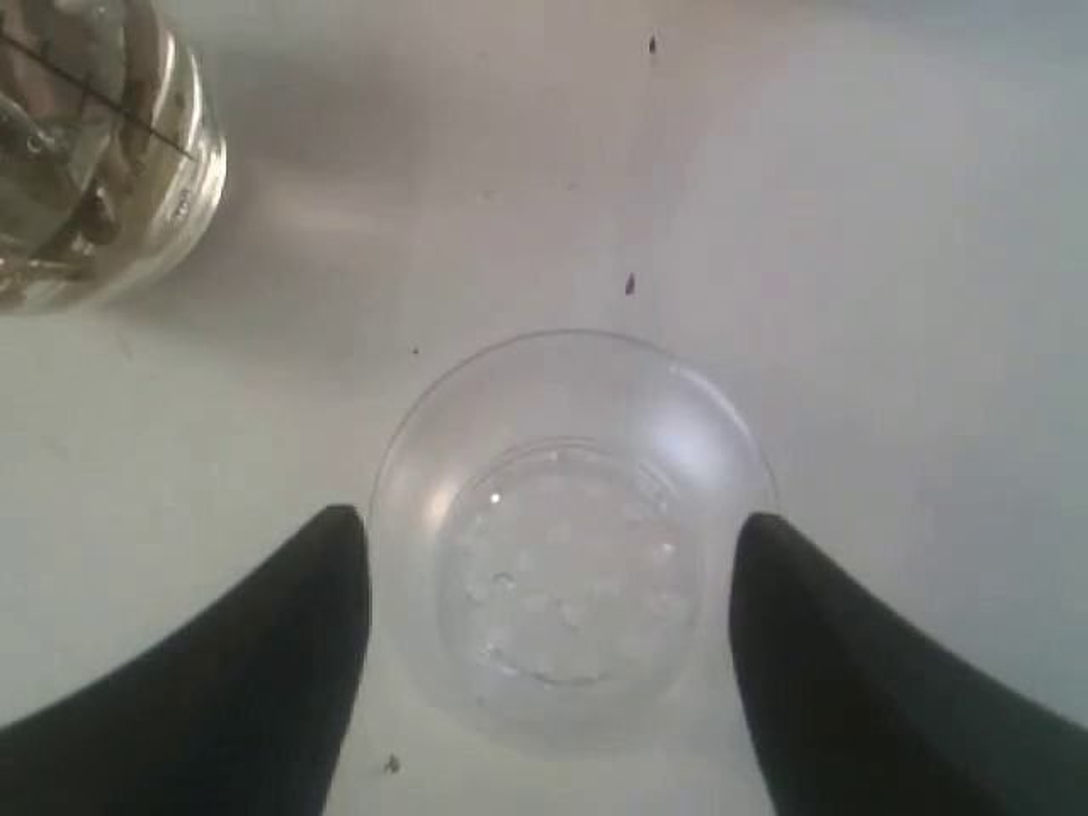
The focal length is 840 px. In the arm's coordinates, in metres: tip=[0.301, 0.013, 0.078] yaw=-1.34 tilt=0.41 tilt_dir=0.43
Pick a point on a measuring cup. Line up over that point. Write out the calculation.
Measuring cup: at (111, 140)
Spot straight below the gripper: (569, 532)
Error right in the picture ~ -0.086 m
Error up in the picture ~ 0.077 m
Picture right, in the arm's axes = (cos(yaw), sin(yaw)) = (cos(-1.34), sin(-1.34)) = (0.229, -0.973)
Picture up, in the arm's axes = (-sin(yaw), cos(yaw)) = (0.973, 0.229)
Move = error right * picture right + error up * picture up = -0.086 * (0.229, -0.973) + 0.077 * (0.973, 0.229) = (0.055, 0.101) m
Target = tip + move = (0.301, 0.013) + (0.055, 0.101) = (0.356, 0.114) m
Distance to move = sqrt(0.055**2 + 0.101**2) = 0.115 m
Lined up before moving (within 0.02 m)? 0.115 >= 0.02, so no
